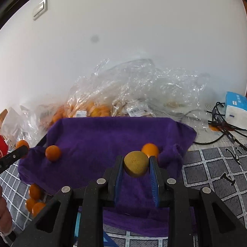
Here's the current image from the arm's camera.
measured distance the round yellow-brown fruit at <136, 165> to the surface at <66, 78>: 43.5 cm.
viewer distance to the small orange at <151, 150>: 18.2 cm.
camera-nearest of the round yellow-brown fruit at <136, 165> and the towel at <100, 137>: The round yellow-brown fruit.
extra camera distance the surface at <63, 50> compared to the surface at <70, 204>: 27.6 cm.
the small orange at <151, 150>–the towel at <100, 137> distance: 14.0 cm.
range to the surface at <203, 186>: 12.9 cm.
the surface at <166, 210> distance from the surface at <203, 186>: 8.3 cm.
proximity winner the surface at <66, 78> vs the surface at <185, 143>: The surface at <185, 143>.
